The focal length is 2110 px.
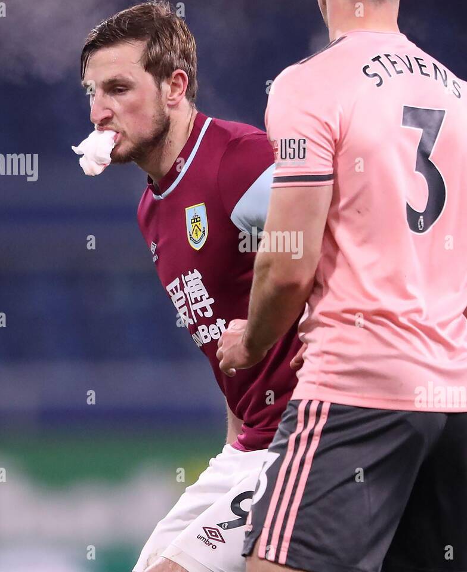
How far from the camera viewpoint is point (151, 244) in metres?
4.90

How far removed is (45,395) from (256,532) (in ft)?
36.3

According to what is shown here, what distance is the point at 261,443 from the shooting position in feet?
15.0

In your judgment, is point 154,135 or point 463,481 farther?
point 154,135

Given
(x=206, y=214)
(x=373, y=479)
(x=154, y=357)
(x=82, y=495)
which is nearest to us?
(x=373, y=479)

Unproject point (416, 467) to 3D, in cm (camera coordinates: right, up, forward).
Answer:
(28, -27, 317)

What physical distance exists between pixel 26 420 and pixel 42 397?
19.4 inches

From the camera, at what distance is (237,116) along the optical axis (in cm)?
1599

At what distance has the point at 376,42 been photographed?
10.9ft

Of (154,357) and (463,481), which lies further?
(154,357)

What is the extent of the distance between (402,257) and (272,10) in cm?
1315

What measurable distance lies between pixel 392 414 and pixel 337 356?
13 cm

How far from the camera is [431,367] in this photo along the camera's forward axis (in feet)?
10.5

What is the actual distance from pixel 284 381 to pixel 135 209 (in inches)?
425

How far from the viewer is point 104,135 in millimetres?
4941

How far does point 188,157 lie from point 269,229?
162 cm

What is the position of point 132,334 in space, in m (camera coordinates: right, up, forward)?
(-0.74, -0.36, 15.49)

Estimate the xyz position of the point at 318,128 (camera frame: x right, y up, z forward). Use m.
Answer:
(0.13, 0.23, 3.10)

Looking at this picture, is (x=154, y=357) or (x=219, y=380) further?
(x=154, y=357)

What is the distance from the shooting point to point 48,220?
15422mm

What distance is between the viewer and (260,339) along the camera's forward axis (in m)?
3.37

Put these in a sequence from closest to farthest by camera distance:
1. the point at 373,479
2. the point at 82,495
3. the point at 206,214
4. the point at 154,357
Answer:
the point at 373,479 < the point at 206,214 < the point at 82,495 < the point at 154,357

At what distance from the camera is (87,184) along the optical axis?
1561 centimetres
